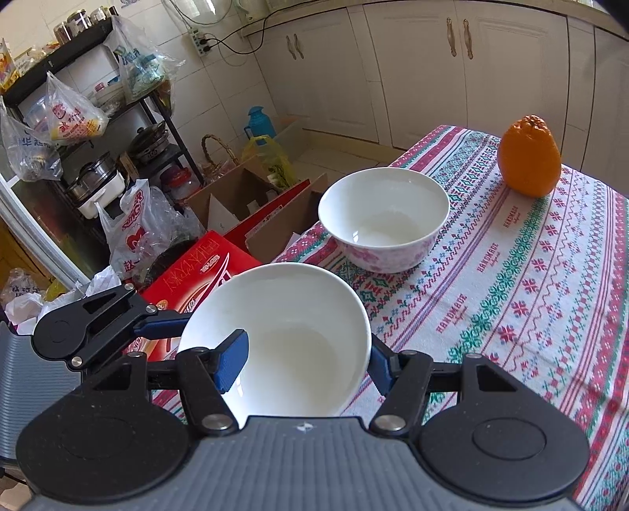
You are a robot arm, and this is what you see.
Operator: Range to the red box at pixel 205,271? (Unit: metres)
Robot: Close to 0.550 m.
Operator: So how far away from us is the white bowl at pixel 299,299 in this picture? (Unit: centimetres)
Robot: Estimated at 17.1 cm.
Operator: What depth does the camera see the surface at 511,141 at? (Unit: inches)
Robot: It's roughly 9.1 in from the lens.
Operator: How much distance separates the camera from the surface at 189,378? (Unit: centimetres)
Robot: Estimated at 7.5 cm.
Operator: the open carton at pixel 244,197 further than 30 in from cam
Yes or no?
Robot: Yes
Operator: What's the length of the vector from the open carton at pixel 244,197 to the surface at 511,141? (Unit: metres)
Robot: Estimated: 0.913 m.
